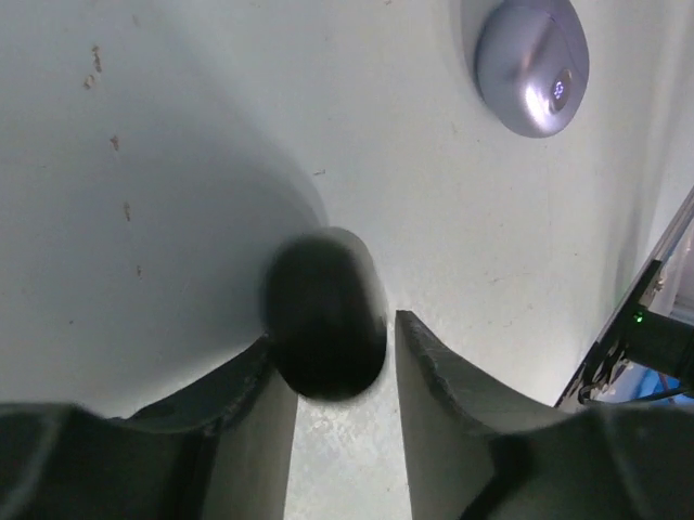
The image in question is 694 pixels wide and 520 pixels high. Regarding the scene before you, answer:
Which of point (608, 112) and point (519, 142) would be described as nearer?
point (519, 142)

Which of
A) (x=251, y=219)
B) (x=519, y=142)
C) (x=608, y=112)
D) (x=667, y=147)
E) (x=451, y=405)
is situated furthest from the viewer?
(x=667, y=147)

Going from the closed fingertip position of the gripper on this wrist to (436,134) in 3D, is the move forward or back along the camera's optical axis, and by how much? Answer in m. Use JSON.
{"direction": "forward", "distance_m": 0.027}

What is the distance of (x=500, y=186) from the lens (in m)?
0.226

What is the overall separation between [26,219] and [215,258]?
4.4 centimetres

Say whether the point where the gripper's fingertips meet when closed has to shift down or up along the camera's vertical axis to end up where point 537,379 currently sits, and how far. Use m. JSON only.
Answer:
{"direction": "down", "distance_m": 0.078}

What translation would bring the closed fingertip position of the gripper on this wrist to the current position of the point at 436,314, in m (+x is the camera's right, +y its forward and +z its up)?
(0.043, 0.071, -0.007)

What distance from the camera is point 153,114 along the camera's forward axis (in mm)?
102

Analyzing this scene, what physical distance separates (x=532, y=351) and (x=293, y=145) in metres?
0.280

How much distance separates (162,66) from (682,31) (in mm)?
427

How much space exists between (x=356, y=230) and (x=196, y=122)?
0.068 metres

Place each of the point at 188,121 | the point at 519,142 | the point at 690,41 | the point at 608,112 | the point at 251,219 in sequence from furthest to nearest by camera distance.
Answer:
the point at 690,41
the point at 608,112
the point at 519,142
the point at 251,219
the point at 188,121

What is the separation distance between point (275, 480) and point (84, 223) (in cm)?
7.1

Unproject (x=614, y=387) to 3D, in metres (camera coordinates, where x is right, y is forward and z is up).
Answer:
(0.353, 0.609, -0.168)

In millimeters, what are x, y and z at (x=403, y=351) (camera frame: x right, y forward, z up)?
(15, 123, -24)

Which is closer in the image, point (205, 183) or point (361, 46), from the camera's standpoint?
point (205, 183)

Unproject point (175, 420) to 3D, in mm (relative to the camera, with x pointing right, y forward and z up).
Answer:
(-24, 66, -23)

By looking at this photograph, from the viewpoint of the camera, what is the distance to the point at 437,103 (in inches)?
6.74

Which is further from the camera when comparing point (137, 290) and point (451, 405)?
point (137, 290)

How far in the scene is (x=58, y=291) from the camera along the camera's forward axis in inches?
3.91

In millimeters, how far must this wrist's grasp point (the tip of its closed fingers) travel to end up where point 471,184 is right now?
95

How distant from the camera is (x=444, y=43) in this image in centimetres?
16.3

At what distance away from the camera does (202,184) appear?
0.115 metres

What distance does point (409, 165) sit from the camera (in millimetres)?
171

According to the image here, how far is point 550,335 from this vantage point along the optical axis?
364mm

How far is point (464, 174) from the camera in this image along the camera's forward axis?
19.9 cm

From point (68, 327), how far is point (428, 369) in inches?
3.11
